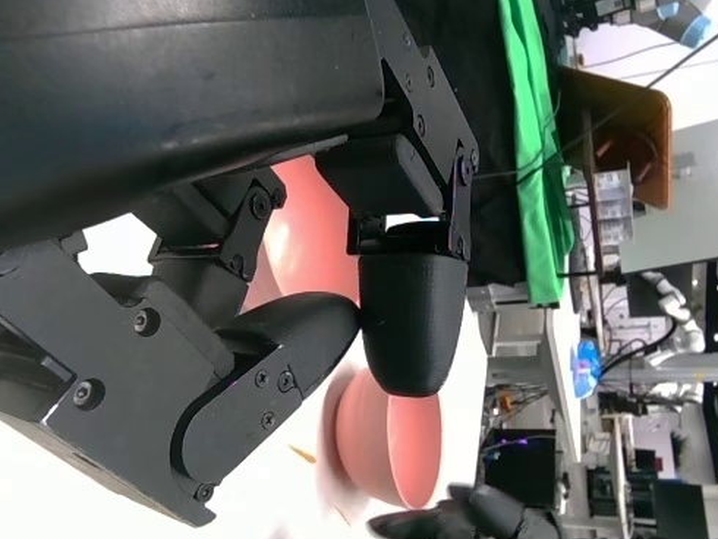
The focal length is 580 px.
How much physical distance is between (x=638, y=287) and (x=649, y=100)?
2.194 metres

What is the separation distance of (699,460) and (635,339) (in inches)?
75.44

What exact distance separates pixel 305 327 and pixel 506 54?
37.44 inches

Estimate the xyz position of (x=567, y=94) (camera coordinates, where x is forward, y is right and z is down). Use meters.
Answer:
(1.256, 0.462, -0.388)

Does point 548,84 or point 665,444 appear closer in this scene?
point 548,84

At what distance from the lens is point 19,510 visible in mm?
220

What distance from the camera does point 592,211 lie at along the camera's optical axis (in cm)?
108.8

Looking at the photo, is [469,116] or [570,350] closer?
[469,116]

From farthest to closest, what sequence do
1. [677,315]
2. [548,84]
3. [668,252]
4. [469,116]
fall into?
[677,315]
[668,252]
[548,84]
[469,116]

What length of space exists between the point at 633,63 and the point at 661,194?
94.4 centimetres

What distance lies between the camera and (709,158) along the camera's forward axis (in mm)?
1619

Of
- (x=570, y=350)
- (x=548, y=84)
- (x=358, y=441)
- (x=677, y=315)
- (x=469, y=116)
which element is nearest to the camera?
(x=358, y=441)

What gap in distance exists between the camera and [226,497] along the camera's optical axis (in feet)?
1.063

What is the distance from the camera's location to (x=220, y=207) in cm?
11.6

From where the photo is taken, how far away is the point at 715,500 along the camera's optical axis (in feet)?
12.768

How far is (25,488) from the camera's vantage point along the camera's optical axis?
222mm

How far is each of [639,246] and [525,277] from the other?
24.55 inches

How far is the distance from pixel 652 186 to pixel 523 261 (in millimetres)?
308

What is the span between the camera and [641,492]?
3576 mm

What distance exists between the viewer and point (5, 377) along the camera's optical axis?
0.080 meters

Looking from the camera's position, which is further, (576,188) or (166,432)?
(576,188)

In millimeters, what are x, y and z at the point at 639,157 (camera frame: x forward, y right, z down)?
(1147, 572, -229)

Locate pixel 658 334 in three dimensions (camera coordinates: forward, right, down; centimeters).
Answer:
(311.1, 165.9, 36.2)
